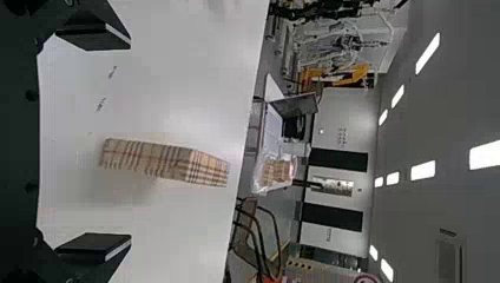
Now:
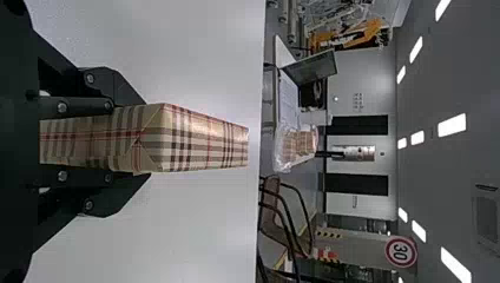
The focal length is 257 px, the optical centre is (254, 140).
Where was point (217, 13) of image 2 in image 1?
[222, 67]
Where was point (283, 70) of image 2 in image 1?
[270, 104]
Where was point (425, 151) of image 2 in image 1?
[398, 192]
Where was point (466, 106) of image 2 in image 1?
[437, 154]
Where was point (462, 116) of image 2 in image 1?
[433, 162]
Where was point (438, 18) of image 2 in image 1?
[417, 71]
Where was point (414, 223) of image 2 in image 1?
[383, 261]
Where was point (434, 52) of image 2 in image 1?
[413, 101]
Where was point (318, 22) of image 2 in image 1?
[311, 60]
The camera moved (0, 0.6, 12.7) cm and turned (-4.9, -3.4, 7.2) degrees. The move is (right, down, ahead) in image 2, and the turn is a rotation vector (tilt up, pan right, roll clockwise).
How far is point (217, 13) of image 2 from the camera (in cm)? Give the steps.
Match in image 1: (222, 67)
Lens distortion: small
With the camera's turn undone = (222, 67) rotated by (4.9, 3.4, -7.2) degrees = (226, 47)
Shift in y = 47 - 13 = 34 px
Pixels from centre = 47 - 140 = -93 px
Depth = (focal length * move down - pixels from centre * move ahead) / shift = (257 * 0.6 - (-93) * 12.7) / 34 = (154.2 - (-1181.1)) / 34 = 1335.3 / 34 = 39.3 cm
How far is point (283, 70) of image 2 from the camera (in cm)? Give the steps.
Match in image 1: (270, 104)
Lens distortion: small
With the camera's turn undone = (270, 104) rotated by (4.9, 3.4, -7.2) degrees = (280, 78)
Shift in y = 78 - 70 = 8 px, too small to triangulate
Estimated depth ~ 113.8 cm
